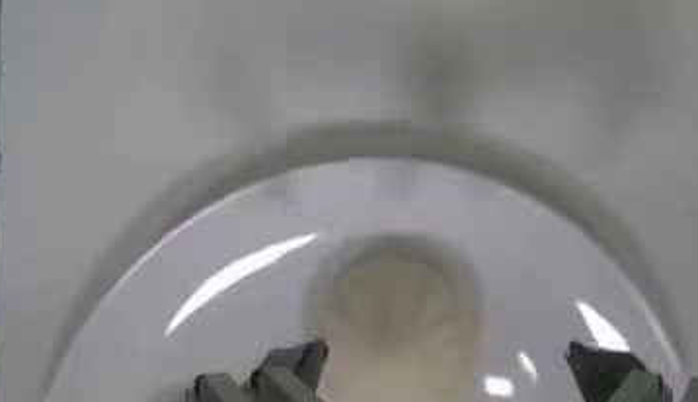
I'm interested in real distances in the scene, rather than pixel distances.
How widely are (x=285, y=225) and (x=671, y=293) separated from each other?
207 mm

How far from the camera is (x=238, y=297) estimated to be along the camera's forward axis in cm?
32.0

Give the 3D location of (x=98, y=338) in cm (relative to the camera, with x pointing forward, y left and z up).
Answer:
(30.7, 11.4, -6.3)

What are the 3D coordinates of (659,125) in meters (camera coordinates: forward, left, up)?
(0.330, -0.169, 0.041)

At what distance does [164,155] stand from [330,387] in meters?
0.14

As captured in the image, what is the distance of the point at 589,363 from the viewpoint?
0.20m

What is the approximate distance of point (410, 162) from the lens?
1.019 ft

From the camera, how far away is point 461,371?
321 mm

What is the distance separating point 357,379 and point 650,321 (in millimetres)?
152

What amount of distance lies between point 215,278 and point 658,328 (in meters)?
0.22

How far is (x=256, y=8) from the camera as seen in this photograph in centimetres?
33.8

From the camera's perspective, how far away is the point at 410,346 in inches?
12.67

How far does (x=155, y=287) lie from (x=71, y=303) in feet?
0.17

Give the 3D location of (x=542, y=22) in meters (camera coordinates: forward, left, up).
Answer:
(0.334, -0.104, 0.096)

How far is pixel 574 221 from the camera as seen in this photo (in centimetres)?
32.8

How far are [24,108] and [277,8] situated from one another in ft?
0.45

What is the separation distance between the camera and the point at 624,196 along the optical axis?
0.33 m

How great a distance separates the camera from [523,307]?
1.050 feet
